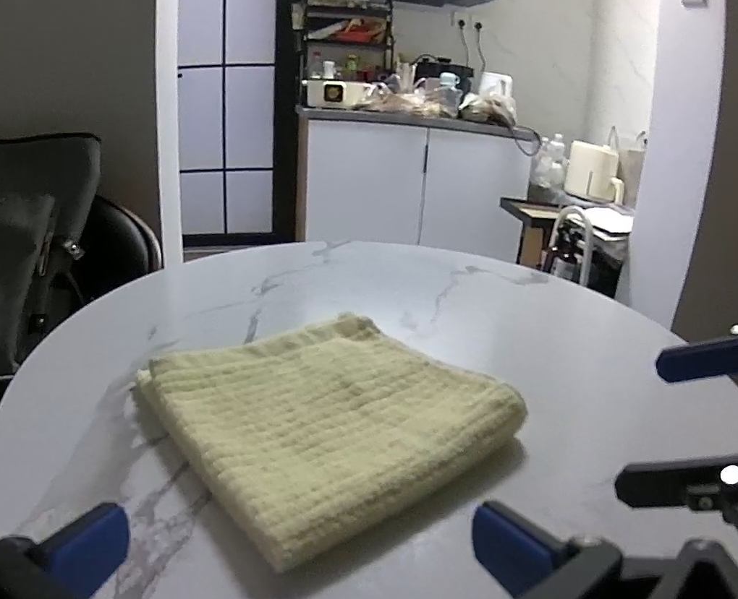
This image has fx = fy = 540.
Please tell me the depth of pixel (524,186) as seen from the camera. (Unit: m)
2.27
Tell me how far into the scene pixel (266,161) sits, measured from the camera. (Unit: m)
2.57
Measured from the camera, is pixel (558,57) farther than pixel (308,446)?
Yes.
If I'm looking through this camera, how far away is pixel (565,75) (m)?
2.60
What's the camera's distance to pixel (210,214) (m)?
2.62
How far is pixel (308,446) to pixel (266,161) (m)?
2.49
